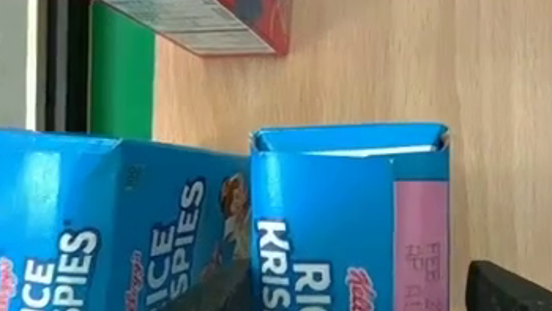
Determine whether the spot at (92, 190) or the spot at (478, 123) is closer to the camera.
the spot at (92, 190)

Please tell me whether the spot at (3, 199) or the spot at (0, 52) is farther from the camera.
the spot at (0, 52)

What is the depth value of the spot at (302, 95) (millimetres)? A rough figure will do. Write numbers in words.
two hundred twenty-eight millimetres

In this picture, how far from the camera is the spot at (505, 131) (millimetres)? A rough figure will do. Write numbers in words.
two hundred four millimetres

